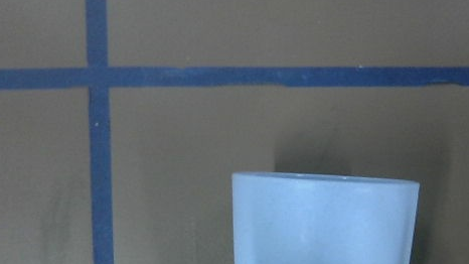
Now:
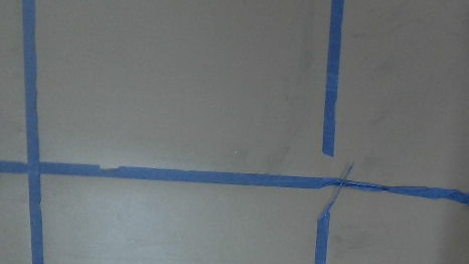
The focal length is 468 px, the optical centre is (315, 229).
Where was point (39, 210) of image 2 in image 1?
out of view
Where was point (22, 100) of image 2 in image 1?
out of view
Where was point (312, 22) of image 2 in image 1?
out of view
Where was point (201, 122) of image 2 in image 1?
out of view
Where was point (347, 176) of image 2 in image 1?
out of view
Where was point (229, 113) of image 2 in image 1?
out of view
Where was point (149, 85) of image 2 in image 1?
out of view
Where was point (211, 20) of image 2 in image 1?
out of view
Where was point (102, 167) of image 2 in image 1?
out of view
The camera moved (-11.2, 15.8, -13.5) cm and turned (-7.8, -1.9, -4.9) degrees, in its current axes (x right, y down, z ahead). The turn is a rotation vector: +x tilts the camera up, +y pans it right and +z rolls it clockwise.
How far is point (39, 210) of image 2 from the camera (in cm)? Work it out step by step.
In image 1: out of view, so can't triangulate
Estimated depth ≈ 39.1 cm
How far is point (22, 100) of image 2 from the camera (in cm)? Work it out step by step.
In image 1: out of view, so can't triangulate
Estimated depth ≈ 37.5 cm
